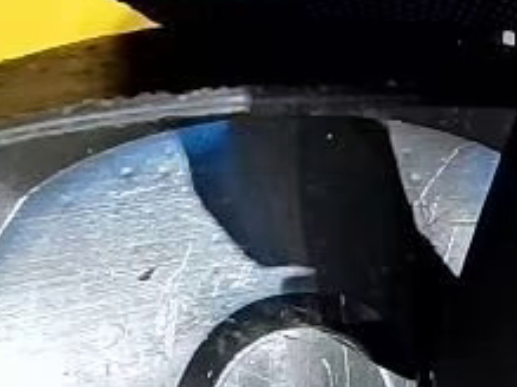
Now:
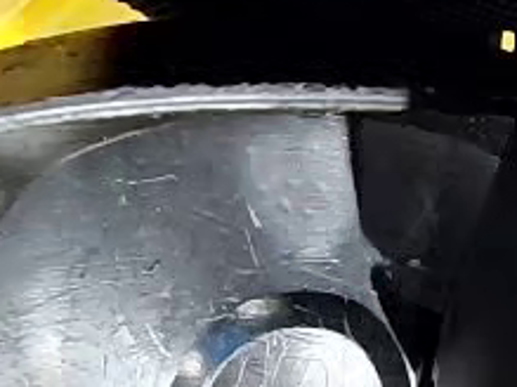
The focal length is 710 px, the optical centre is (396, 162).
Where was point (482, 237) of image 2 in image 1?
on the gripper
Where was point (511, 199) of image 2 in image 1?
on the gripper
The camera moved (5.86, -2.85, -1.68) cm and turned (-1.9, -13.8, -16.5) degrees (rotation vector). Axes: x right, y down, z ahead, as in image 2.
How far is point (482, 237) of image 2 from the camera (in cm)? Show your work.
Match in image 1: it moves with the camera, so can't triangulate
Depth by eye ≈ 7.8 cm
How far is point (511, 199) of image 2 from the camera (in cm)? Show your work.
Match in image 1: it moves with the camera, so can't triangulate
Depth by eye ≈ 7.2 cm
